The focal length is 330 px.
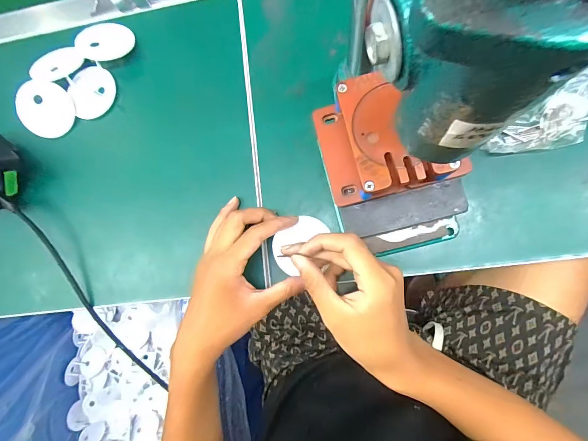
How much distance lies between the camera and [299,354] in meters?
0.49

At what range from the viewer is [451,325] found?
19.28 inches

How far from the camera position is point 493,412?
27.8cm

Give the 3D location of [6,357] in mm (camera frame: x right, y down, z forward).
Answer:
(-541, 258, 620)

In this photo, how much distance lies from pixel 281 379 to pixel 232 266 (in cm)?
27.4

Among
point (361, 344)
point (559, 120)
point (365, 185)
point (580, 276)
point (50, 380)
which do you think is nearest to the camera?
point (365, 185)

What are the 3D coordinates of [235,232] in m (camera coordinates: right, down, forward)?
(-0.055, 0.011, 0.310)

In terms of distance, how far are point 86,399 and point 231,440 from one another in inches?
15.30

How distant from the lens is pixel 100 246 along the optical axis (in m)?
0.39

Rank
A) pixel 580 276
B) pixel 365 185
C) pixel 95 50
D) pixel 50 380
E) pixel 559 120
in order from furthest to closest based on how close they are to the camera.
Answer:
pixel 50 380 → pixel 580 276 → pixel 95 50 → pixel 559 120 → pixel 365 185

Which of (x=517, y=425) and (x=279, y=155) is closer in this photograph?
(x=517, y=425)

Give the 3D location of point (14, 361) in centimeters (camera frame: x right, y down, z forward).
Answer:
(-54.1, 27.4, 63.8)

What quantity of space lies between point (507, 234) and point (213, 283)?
0.28 meters

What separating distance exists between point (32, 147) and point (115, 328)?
51.9cm

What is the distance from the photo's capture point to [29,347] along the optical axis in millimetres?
662

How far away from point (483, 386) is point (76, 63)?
53.9cm

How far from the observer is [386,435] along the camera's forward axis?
0.29 metres

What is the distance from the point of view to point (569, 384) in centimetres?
100.1

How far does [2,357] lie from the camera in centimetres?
61.2

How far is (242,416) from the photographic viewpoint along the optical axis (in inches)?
24.07

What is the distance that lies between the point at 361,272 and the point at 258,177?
0.16m

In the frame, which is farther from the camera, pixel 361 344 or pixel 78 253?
pixel 78 253

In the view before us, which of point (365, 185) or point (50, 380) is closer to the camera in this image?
point (365, 185)
